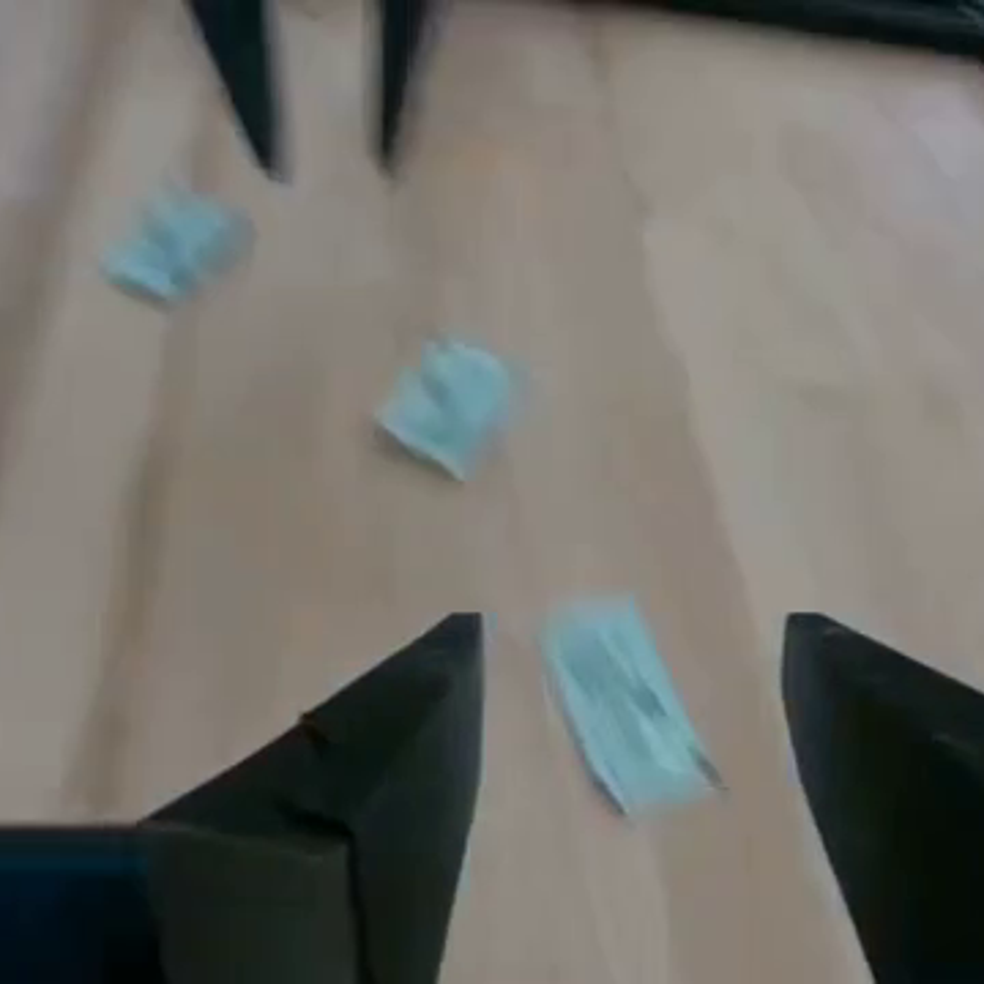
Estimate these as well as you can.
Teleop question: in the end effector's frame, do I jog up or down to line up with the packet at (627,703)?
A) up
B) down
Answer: B
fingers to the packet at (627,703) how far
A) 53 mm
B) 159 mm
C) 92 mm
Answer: B
